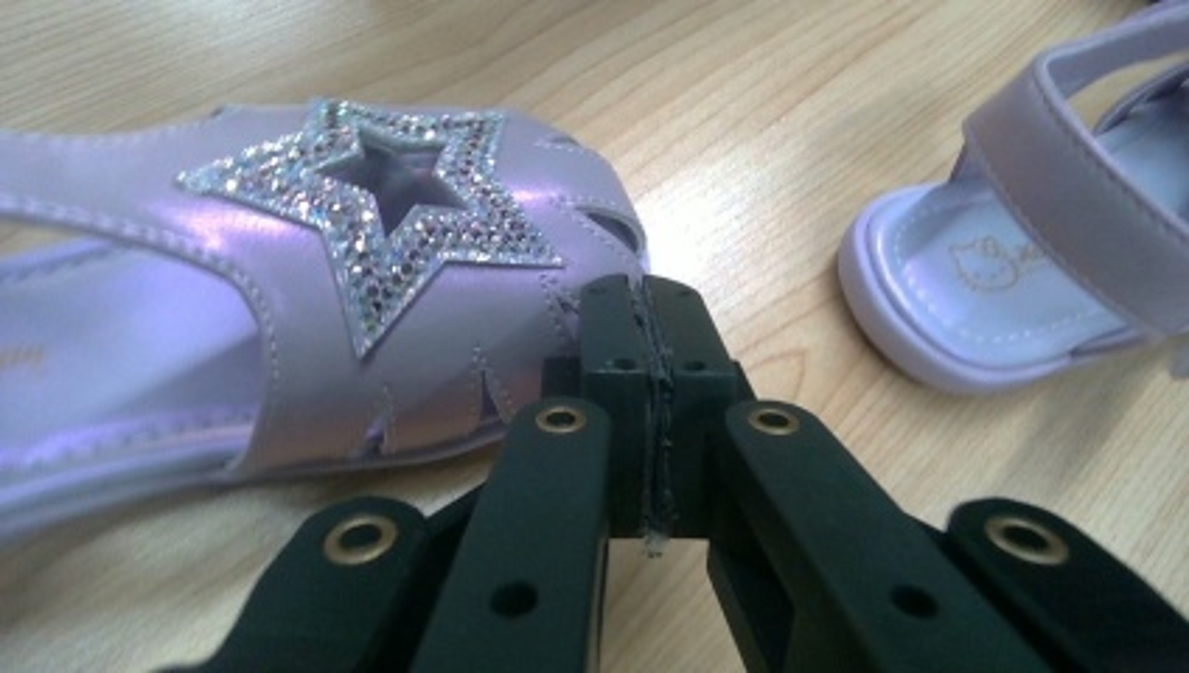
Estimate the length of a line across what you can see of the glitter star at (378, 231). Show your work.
True size ≈ 3.4 cm
Endpoints: (320, 105), (411, 301)
Size in the image = √((411 - 320)² + (301 - 105)²) = 216 px
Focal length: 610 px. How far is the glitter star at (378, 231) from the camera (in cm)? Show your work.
Depth = focal length × true size / size in the image = 610 × 3.4 / 216 = 9.6 cm
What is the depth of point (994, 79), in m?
0.196
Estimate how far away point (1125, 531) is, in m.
0.137
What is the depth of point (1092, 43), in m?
0.122
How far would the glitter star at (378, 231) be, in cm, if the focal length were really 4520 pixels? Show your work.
Depth = focal length × true size / size in the image = 4520 × 3.4 / 216 = 71.1 cm
